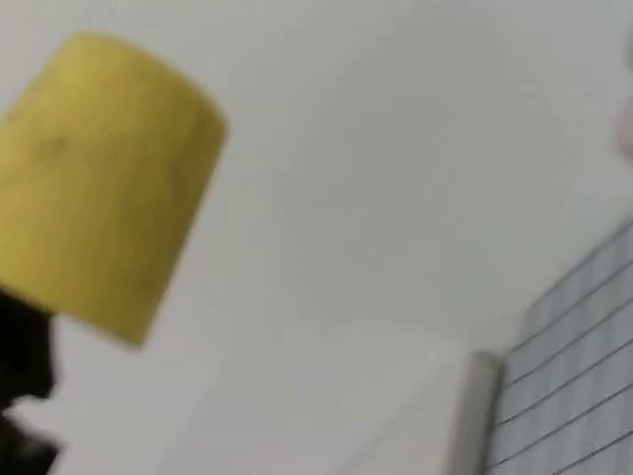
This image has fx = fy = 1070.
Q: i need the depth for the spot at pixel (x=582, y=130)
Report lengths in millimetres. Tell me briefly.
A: The spot at pixel (x=582, y=130) has a depth from the camera of 745mm.
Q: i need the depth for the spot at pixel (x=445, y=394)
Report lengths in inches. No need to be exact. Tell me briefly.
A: In this image, the depth of the spot at pixel (x=445, y=394) is roughly 39in.
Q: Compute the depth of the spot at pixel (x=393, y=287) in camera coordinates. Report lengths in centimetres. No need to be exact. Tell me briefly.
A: In camera coordinates, the spot at pixel (x=393, y=287) has a depth of 94cm.
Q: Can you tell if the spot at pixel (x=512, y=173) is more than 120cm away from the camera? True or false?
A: false
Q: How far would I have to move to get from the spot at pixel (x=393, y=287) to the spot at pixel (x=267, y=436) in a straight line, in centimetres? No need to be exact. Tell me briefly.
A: The 3D distance between the spot at pixel (x=393, y=287) and the spot at pixel (x=267, y=436) comes to 33cm.
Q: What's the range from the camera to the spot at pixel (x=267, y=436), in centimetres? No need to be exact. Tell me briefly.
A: The range from the camera to the spot at pixel (x=267, y=436) is 118cm.
